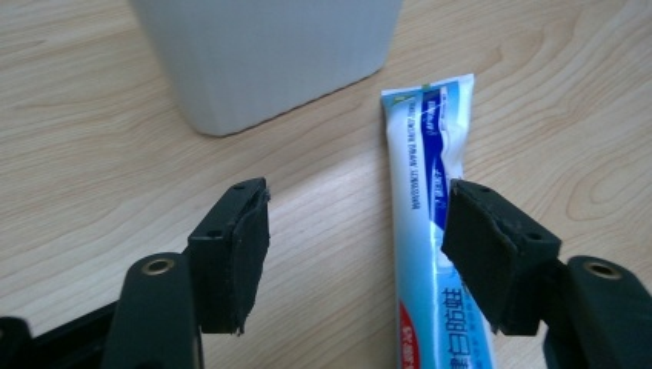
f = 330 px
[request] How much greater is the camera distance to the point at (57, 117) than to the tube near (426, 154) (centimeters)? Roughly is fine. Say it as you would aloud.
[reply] three centimetres
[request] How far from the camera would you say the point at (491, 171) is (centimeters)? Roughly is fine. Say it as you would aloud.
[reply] twenty centimetres
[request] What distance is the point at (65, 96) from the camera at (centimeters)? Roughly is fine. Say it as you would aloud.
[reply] twenty-one centimetres
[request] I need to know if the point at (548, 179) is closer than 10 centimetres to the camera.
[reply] no
